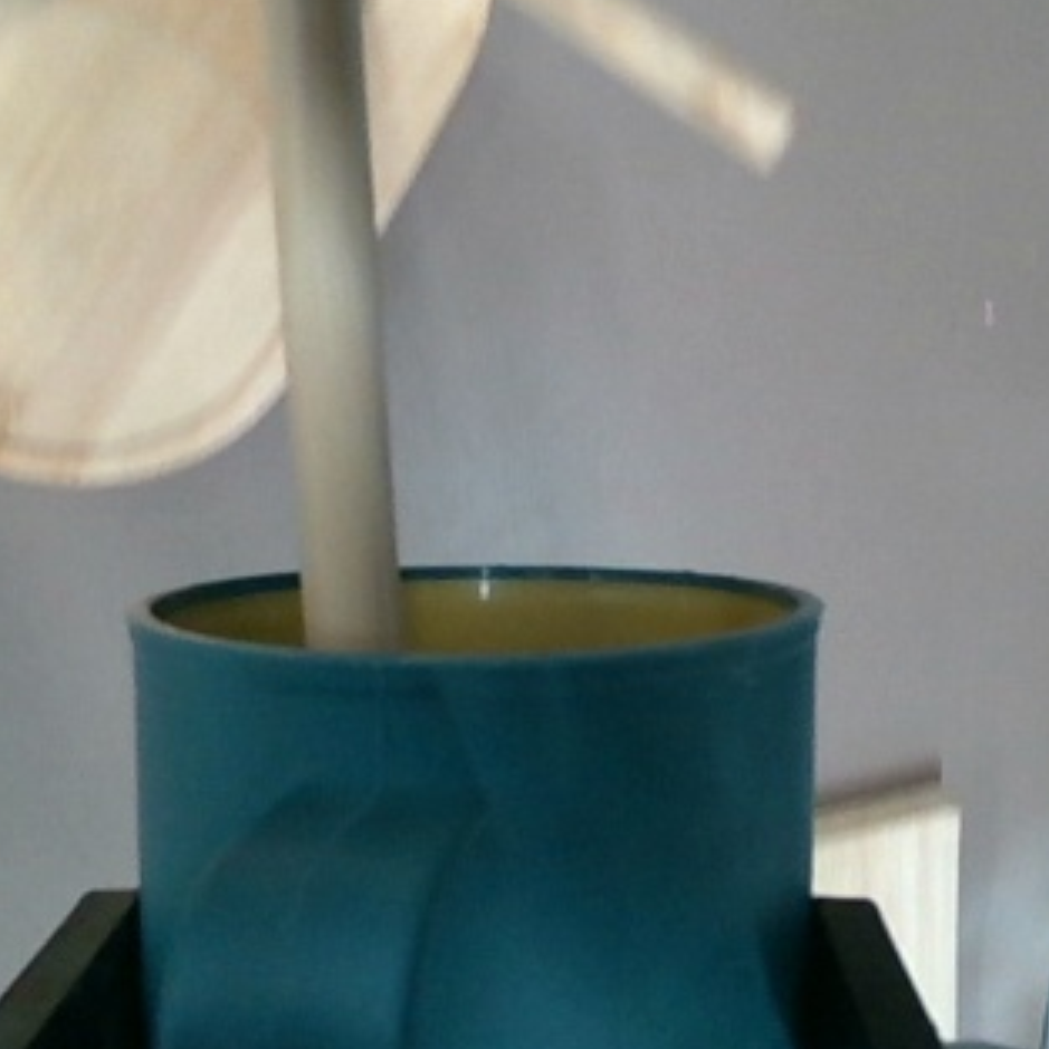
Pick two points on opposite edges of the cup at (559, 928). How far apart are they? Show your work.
Real size: about 6.8 cm
Endpoints: (142, 928), (802, 928)
Size in pixels = 802 - 142 = 660 px
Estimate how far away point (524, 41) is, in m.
0.348
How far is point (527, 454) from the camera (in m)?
0.400
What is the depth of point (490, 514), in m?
0.407
